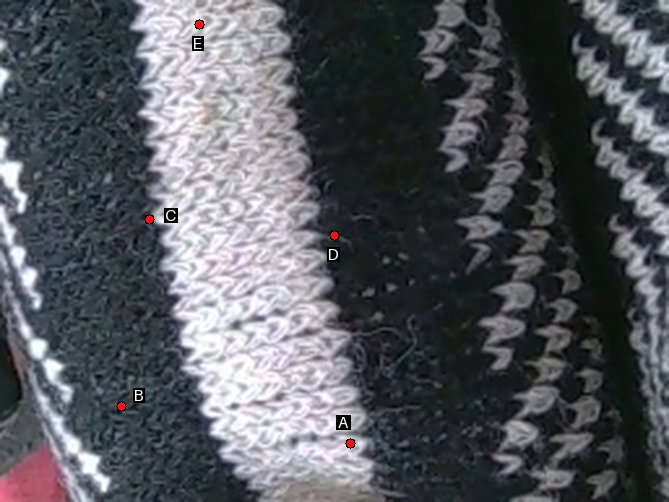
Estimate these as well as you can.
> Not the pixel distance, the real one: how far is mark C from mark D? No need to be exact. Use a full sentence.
In the real scene, mark C and mark D are separated by 11 mm, point to point.
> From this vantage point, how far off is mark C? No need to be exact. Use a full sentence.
Along the camera's viewing axis, mark C is 64 mm out.
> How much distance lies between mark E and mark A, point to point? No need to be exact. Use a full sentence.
Taking depth into account, mark E and mark A are 28 mm apart.
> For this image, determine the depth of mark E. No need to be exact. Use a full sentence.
The z-distance from the camera to mark E is 62 mm.
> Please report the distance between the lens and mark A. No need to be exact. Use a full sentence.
The depth at mark A is 67 mm.
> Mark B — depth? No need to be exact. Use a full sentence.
The camera is separated from mark B by 66 mm.
